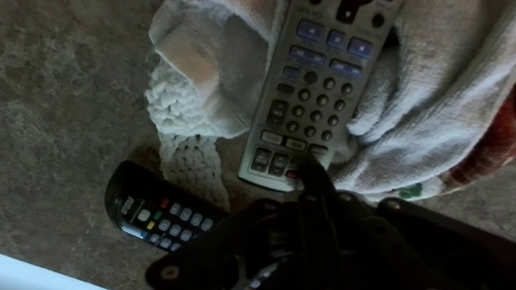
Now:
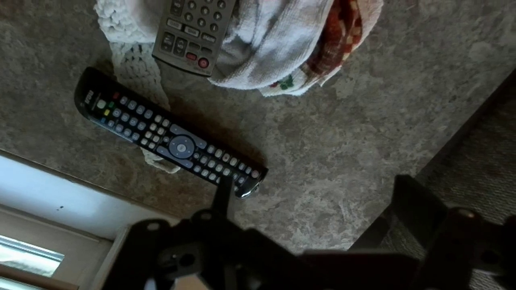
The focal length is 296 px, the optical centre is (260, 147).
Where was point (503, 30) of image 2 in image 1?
out of view
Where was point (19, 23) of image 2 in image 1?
[36, 105]
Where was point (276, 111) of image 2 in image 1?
hidden
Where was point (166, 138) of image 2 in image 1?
hidden
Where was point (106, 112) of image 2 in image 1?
[150, 226]
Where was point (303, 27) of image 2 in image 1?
[462, 129]
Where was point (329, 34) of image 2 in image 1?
[497, 136]
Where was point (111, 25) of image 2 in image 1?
[168, 118]
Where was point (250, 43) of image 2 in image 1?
[361, 136]
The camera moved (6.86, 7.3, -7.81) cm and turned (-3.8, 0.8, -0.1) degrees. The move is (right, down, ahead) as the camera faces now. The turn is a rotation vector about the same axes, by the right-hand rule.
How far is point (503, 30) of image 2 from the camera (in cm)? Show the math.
Match in image 1: out of view, so can't triangulate
Estimated depth ≈ 29.5 cm
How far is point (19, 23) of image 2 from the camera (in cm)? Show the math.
Match in image 1: (36, 105)
Lens distortion: small
Without the rotation = (36, 105) rotated by (3.8, -0.8, 0.1) degrees = (27, 84)
Shift in y = 84 − 23 = 61 px
Pixels from centre = 84 − 147 = -63 px
Depth = (focal length × move down − pixels from centre × move ahead) / shift = (296 × 7.3 − (-63) × (-7.81)) / 61 = (2160.8 − 492.03) / 61 = 1668.77 / 61 = 27.4 cm
